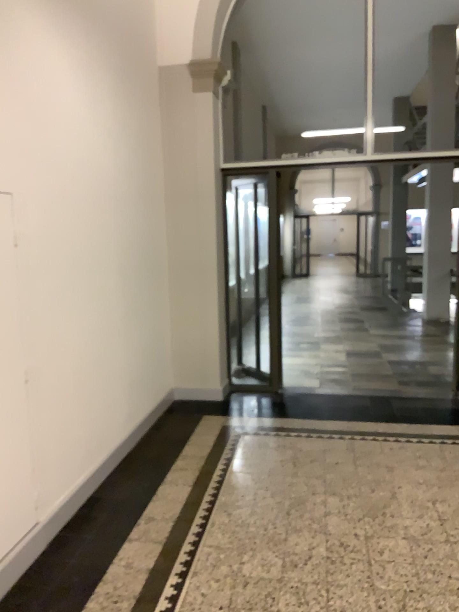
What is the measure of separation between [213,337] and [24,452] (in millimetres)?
2420

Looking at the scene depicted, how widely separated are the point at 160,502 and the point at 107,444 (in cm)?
66

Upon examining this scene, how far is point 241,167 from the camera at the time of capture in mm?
4758

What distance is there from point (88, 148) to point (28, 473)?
1894mm

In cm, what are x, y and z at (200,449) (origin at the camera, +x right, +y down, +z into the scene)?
(-20, 108, 369)

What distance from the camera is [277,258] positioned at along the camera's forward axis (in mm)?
4879

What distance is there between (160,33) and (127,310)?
2484 mm

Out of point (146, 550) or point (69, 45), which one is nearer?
point (146, 550)

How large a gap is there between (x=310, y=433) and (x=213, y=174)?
7.64ft

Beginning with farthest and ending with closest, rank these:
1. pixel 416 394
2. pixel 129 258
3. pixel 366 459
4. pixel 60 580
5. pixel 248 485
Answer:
pixel 416 394, pixel 129 258, pixel 366 459, pixel 248 485, pixel 60 580

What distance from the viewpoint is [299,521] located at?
274 centimetres

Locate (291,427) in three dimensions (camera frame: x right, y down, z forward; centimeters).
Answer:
(50, 101, 403)

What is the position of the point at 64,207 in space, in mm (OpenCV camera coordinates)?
(-908, -506, 2844)

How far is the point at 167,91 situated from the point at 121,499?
3365 mm

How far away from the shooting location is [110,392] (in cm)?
349

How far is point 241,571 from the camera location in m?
2.35

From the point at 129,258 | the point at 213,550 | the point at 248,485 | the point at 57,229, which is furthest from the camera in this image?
the point at 129,258

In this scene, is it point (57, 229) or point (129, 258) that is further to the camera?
point (129, 258)

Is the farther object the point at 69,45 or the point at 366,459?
the point at 366,459

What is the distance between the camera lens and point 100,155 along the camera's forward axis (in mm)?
3330

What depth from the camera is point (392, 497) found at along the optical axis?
2.96 meters

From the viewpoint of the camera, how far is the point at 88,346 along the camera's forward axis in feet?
10.3

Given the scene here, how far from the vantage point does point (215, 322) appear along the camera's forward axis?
4.67 metres
